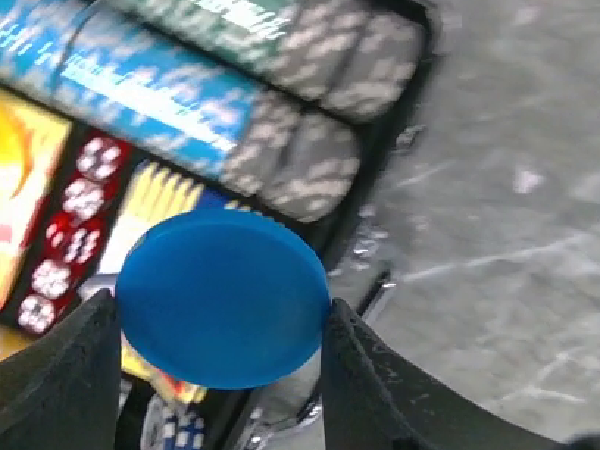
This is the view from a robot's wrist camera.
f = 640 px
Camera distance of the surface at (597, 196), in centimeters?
28.5cm
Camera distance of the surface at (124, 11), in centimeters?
23.0cm
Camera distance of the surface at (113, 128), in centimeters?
23.7cm
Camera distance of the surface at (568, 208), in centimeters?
28.7cm
